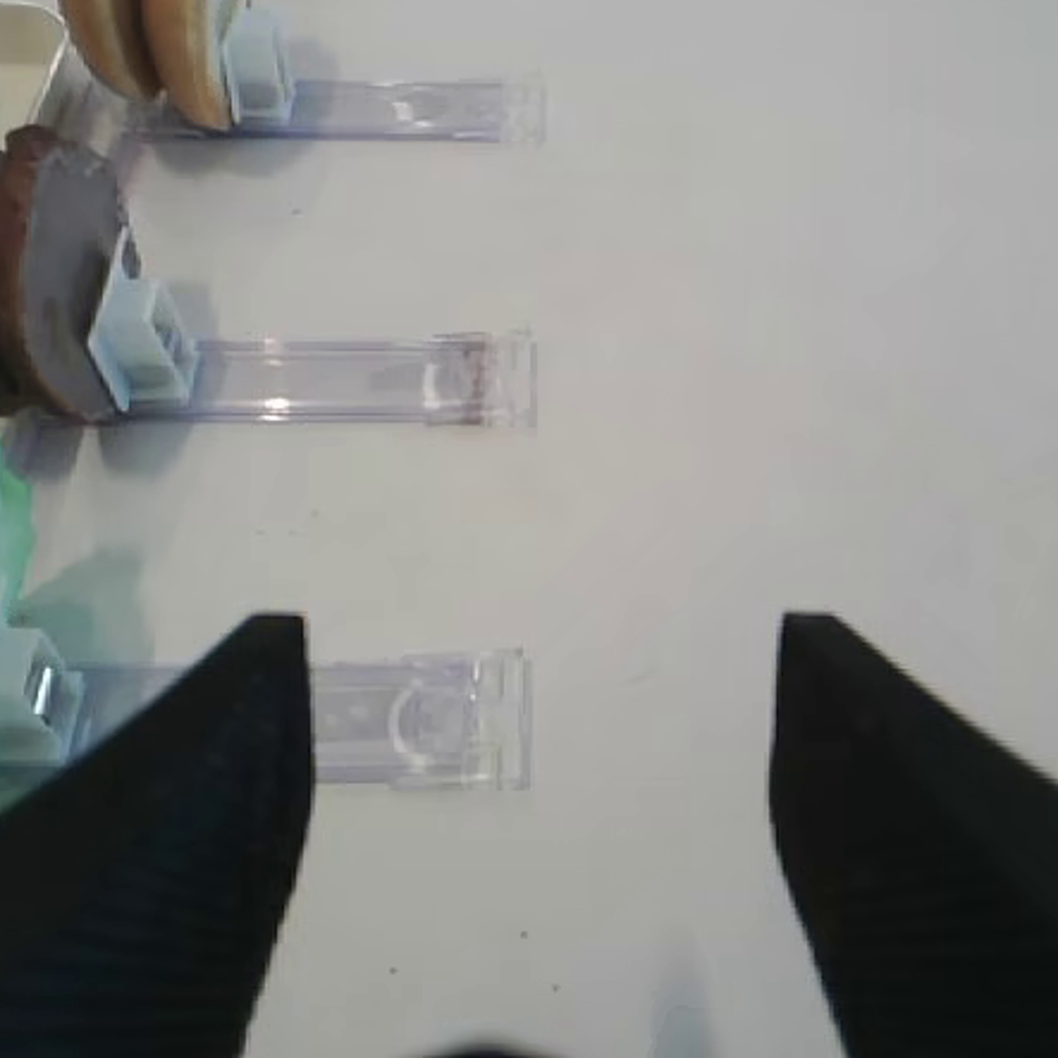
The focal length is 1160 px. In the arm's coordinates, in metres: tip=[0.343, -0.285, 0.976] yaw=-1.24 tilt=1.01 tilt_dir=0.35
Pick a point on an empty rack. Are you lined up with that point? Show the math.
Empty rack: at (421, 722)
Where the gripper would land, going straight down: (557, 1027)
Offset right in the image: about -0.035 m
Offset up in the image: about 0.071 m
Image right, in the arm's axes = (cos(yaw), sin(yaw)) = (cos(-1.24), sin(-1.24)) = (0.325, -0.946)
Image up, in the arm's axes = (-sin(yaw), cos(yaw)) = (0.946, 0.325)
Move = offset right * image right + offset up * image up = -0.035 * (0.325, -0.946) + 0.071 * (0.946, 0.325) = (0.056, 0.056) m
Goal = tip + move = (0.343, -0.285) + (0.056, 0.056) = (0.399, -0.229) m
Length of the move = sqrt(0.056^2 + 0.056^2) = 0.079 m
Lined up (within 0.02 m)? 0.079 >= 0.02, so no
